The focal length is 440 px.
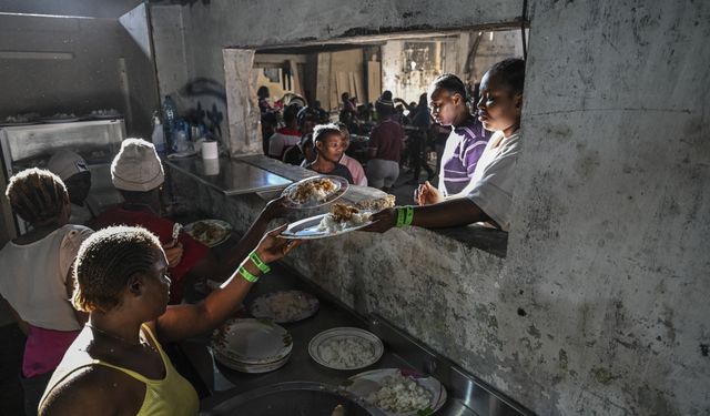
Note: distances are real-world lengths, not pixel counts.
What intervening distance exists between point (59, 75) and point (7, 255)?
346 centimetres

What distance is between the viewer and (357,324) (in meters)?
2.71

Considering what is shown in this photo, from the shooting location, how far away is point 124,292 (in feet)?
4.86

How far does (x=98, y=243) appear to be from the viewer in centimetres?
148

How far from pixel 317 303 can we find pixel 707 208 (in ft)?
7.15

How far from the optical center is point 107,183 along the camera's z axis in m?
4.96

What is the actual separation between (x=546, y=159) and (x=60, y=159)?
14.1 feet

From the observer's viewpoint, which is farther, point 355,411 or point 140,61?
point 140,61

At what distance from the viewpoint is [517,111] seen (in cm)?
223

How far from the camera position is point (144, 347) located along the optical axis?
1.66 meters

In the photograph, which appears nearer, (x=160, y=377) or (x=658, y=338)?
(x=658, y=338)

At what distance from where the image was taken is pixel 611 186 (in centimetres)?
141

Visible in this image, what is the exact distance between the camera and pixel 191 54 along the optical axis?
5008 millimetres

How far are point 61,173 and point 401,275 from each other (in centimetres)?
336

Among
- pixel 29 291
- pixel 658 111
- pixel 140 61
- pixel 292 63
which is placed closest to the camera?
pixel 658 111

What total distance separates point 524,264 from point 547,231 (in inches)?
7.1

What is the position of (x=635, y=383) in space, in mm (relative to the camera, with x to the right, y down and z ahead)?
(951, 595, 1494)

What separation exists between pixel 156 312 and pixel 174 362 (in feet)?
4.40

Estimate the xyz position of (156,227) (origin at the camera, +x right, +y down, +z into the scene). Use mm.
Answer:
(-1089, 110, 2420)

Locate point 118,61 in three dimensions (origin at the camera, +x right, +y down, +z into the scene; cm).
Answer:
(-278, -172, 517)

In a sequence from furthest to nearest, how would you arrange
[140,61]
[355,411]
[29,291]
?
[140,61], [29,291], [355,411]

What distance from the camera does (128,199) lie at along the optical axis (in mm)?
2744

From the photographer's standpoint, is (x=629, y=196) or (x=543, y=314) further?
(x=543, y=314)
